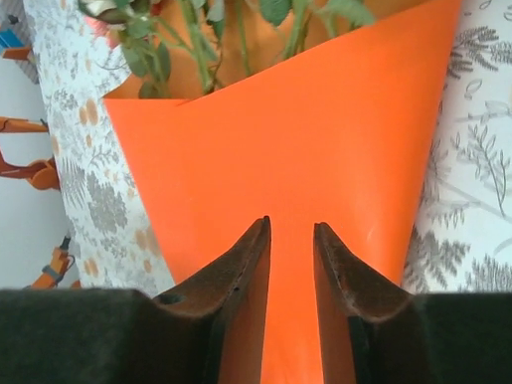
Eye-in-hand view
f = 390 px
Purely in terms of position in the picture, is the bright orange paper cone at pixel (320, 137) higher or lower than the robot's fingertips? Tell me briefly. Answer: In the picture, the bright orange paper cone at pixel (320, 137) appears higher than the robot's fingertips.
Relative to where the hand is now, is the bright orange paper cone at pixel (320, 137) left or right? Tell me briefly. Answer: My answer: right.
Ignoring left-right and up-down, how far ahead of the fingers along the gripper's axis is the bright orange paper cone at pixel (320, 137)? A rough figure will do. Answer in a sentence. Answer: I'd say 8 centimetres.
